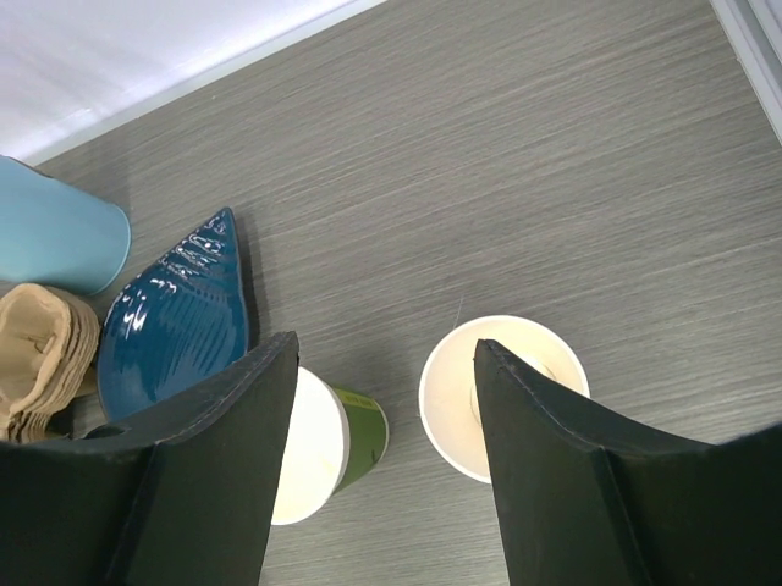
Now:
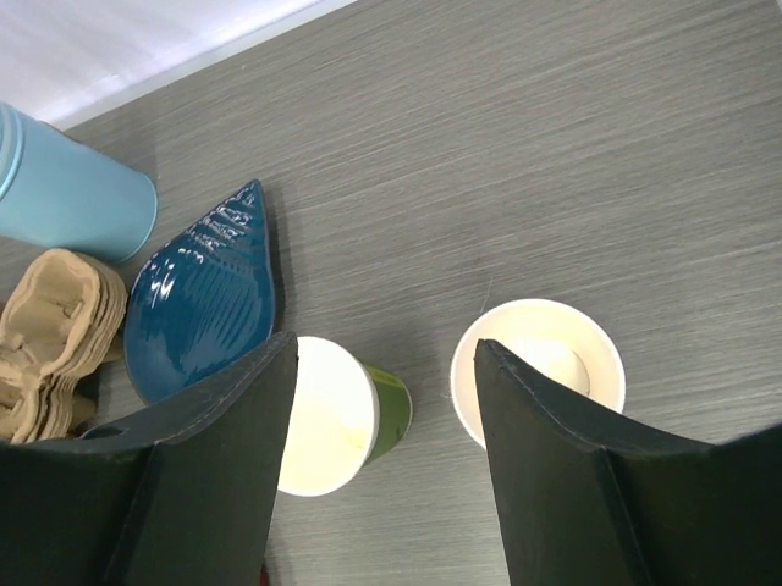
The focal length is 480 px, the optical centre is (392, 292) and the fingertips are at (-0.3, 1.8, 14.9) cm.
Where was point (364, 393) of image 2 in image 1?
[333, 418]
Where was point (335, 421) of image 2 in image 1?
[305, 447]
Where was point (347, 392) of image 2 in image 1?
[318, 416]
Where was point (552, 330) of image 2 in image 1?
[522, 344]
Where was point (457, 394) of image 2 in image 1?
[428, 415]
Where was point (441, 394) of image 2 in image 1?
[417, 415]
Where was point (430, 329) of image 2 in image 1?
[404, 349]
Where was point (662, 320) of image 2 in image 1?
[630, 331]
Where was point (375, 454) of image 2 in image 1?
[349, 479]
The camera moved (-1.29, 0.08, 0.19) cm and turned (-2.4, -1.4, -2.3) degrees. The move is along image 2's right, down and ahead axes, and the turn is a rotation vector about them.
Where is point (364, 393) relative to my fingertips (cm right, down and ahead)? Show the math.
Match in image 1: (333, 418)
Lens distortion: small
Corrected for the turn = (333, 418) rotated by (2.4, 1.4, 2.3) degrees = (341, 394)
Disparity in x = 341 - 364 = -23 px
Pixels from centre = 341 - 392 = -51 px
Depth = (focal length * move right - pixels from centre * move ahead) / disparity = (480 * (-1.29) - (-51) * 0.19) / (-23) = (-619.2 - (-9.69)) / (-23) = -609.51 / (-23) = 26.5 cm
Right of the camera = (x - centre x) * depth / focal length = (364 - 392) * 26.5 / 480 = -1.5 cm
Down from the camera = (y - centre y) * depth / focal length = (393 - 292) * 26.5 / 480 = 5.6 cm
Offset = (right, down, depth) - fingertips = (-1.5, 5.6, 26.5) - (-0.3, 1.8, 14.9) = (-1.2, 3.8, 11.6) cm
Would the fingertips close on that exact spot? no
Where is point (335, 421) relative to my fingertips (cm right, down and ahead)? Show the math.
Match in image 1: (305, 447)
Lens distortion: small
Corrected for the turn = (305, 447) rotated by (2.4, 1.4, 2.3) degrees = (312, 421)
Disparity in x = 312 - 335 = -23 px
Pixels from centre = 312 - 392 = -80 px
Depth = (focal length * move right - pixels from centre * move ahead) / disparity = (480 * (-1.29) - (-80) * 0.19) / (-23) = (-619.2 - (-15.2)) / (-23) = -604 / (-23) = 26.3 cm
Right of the camera = (x - centre x) * depth / focal length = (335 - 392) * 26.3 / 480 = -3.1 cm
Down from the camera = (y - centre y) * depth / focal length = (421 - 292) * 26.3 / 480 = 7.1 cm
Offset = (right, down, depth) - fingertips = (-3.1, 7.1, 26.3) - (-0.3, 1.8, 14.9) = (-2.8, 5.3, 11.4) cm
Would the fingertips close on that exact spot? no
